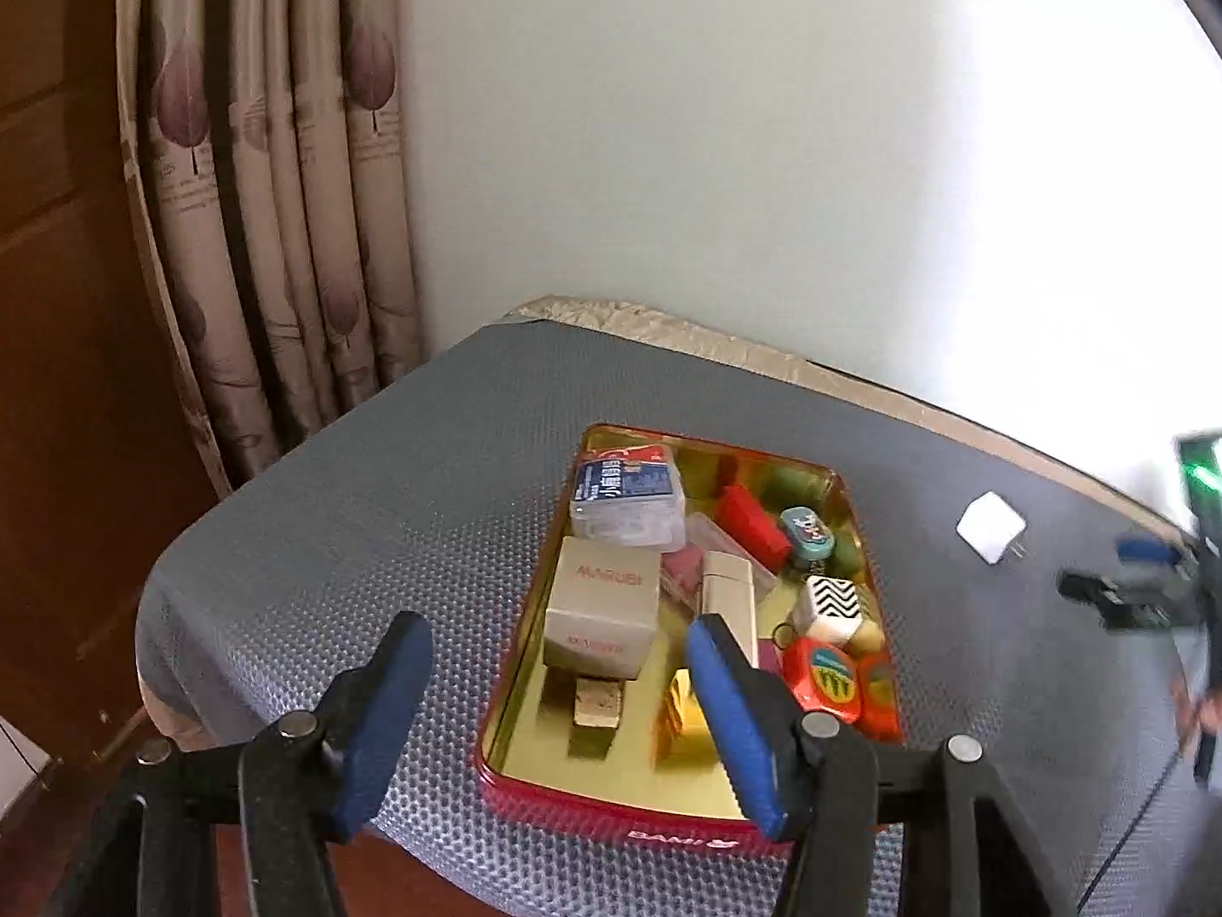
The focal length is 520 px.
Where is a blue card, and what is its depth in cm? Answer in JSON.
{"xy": [627, 501], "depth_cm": 29.1}
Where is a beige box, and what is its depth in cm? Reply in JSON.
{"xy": [606, 608], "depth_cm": 21.6}
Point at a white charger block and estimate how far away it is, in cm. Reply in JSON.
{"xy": [990, 527], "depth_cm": 32.5}
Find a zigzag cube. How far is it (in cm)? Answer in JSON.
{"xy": [831, 608], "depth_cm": 26.0}
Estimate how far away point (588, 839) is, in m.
0.193
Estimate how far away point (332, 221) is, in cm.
64.5
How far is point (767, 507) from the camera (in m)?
0.371
